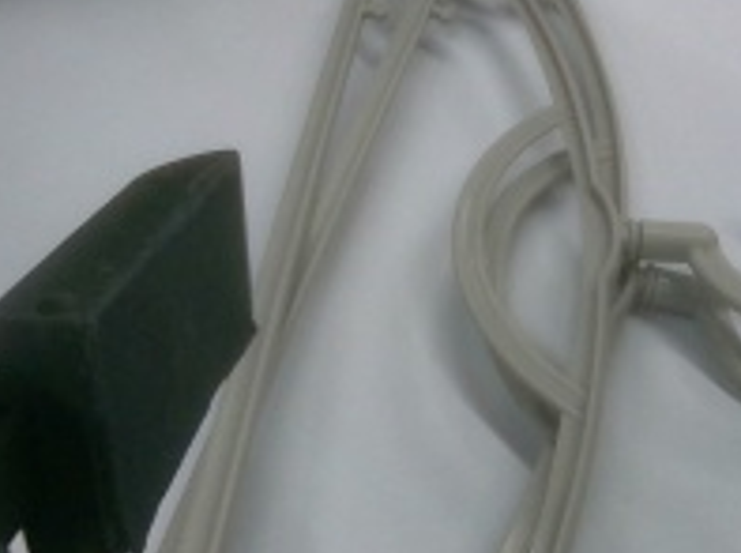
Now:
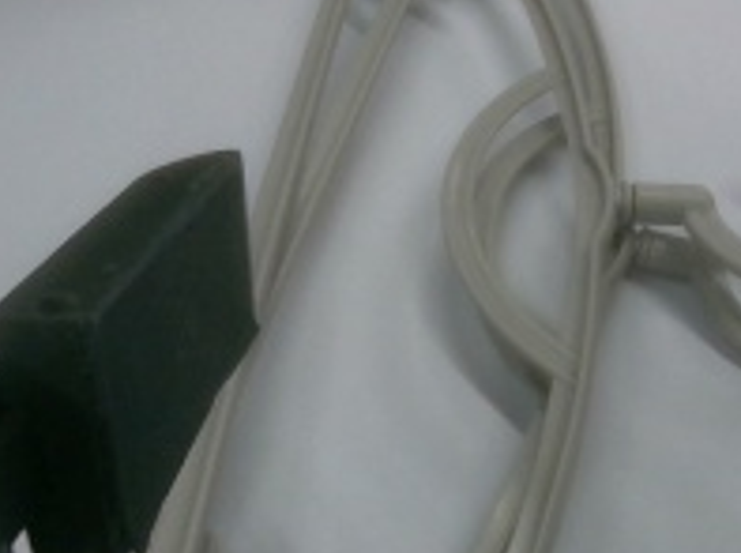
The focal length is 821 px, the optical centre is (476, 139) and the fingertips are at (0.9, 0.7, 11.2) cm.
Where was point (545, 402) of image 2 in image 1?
[554, 437]
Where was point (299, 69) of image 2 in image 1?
[311, 103]
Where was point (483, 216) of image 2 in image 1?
[492, 250]
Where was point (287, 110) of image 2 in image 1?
[299, 143]
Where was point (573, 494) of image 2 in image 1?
[582, 528]
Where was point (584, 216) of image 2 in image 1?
[591, 251]
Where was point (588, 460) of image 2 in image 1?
[596, 495]
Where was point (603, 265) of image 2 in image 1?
[610, 300]
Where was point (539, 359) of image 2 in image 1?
[548, 394]
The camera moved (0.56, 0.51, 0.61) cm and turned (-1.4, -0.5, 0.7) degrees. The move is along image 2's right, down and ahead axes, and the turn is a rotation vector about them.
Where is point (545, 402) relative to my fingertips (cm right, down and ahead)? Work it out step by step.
Same point in image 1: (554, 437)
Lens distortion: small
Without the rotation = (554, 437) rotated by (1.4, 0.5, -0.7) degrees = (564, 414)
Parallax in x = 564 - 545 = 19 px
Pixels from centre = 564 - 476 = 88 px
Depth = (focal length × move right - pixels from centre × move ahead) / parallax = (821 × 0.56 - 88 × 0.61) / 19 = (459.76 - 53.68) / 19 = 406.08 / 19 = 21.4 cm
Right of the camera = (x - centre x) × depth / focal length = (545 - 476) × 21.4 / 821 = 1.8 cm
Down from the camera = (y - centre y) × depth / focal length = (402 - 139) × 21.4 / 821 = 6.9 cm
Offset = (right, down, depth) - fingertips = (1.8, 6.9, 21.4) - (0.9, 0.7, 11.2) = (0.9, 6.2, 10.2) cm
If I closed now, would that point be between the fingertips? no
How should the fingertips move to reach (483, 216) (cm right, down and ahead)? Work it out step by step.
Same point in image 1: (492, 250)
Lens distortion: small
Without the rotation = (492, 250) rotated by (1.4, 0.5, -0.7) degrees = (500, 229)
Parallax in x = 500 - 483 = 17 px
Pixels from centre = 500 - 476 = 24 px
Depth = (focal length × move right - pixels from centre × move ahead) / parallax = (821 × 0.56 - 24 × 0.61) / 17 = (459.76 - 14.64) / 17 = 445.12 / 17 = 26.2 cm
Right of the camera = (x - centre x) × depth / focal length = (483 - 476) × 26.2 / 821 = 0.2 cm
Down from the camera = (y - centre y) × depth / focal length = (216 - 139) × 26.2 / 821 = 2.5 cm
Offset = (right, down, depth) - fingertips = (0.2, 2.5, 26.2) - (0.9, 0.7, 11.2) = (-0.7, 1.8, 15.0) cm
If I closed now, would that point be between the fingertips? no
